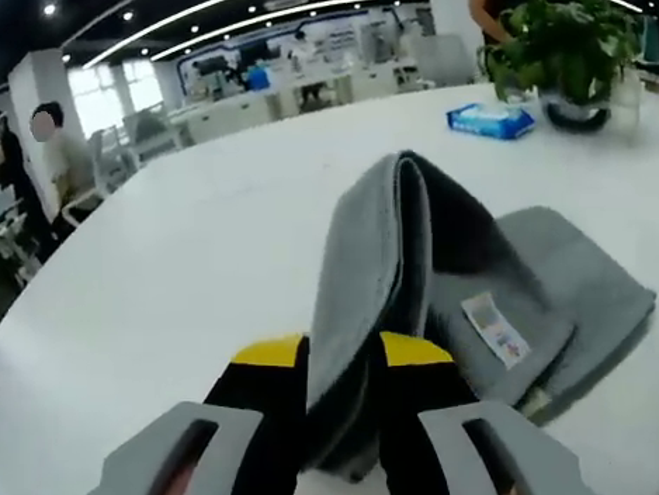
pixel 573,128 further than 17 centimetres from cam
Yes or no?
yes
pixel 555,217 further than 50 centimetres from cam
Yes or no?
no
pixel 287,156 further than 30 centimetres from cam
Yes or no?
yes
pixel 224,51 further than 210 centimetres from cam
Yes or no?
yes
